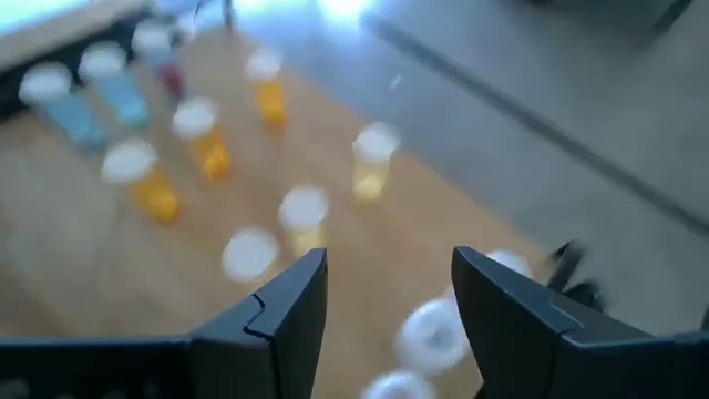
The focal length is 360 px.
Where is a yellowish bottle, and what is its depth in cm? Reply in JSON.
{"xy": [129, 170], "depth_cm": 21.5}
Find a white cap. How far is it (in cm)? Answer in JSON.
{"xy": [45, 87], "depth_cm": 24.2}
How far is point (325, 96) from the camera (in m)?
0.34
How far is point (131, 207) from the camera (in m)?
0.42
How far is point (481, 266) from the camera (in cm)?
8.9
